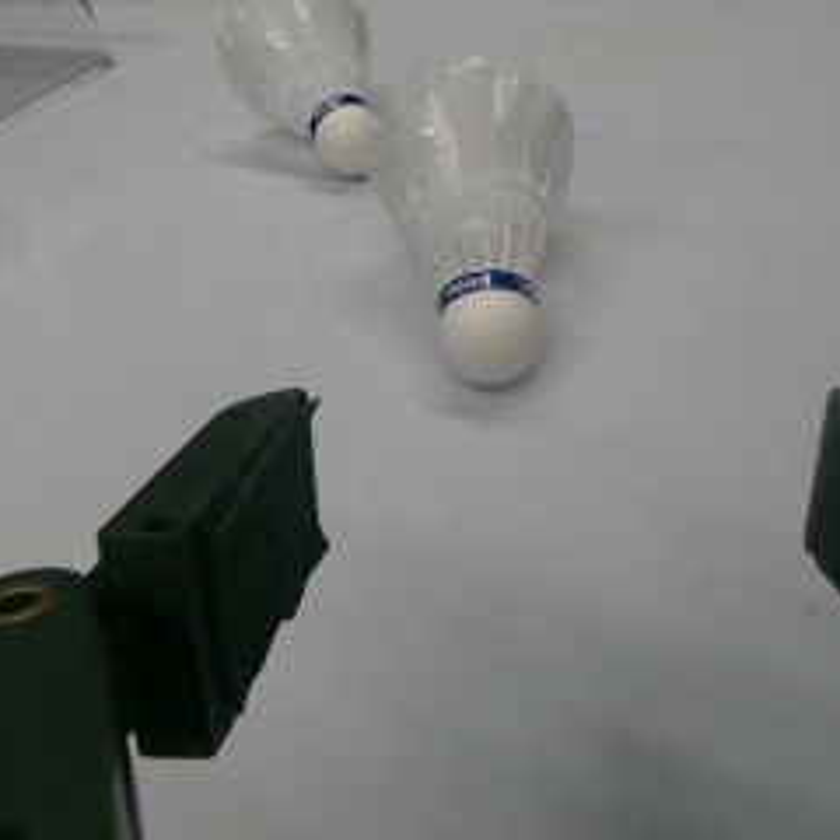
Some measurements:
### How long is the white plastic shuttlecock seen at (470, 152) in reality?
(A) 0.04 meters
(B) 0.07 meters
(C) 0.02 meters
(B) 0.07 meters

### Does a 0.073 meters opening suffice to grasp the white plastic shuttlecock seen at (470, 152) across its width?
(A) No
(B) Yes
(B) Yes

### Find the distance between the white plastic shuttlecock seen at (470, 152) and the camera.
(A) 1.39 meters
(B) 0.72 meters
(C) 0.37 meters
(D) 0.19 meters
(D) 0.19 meters

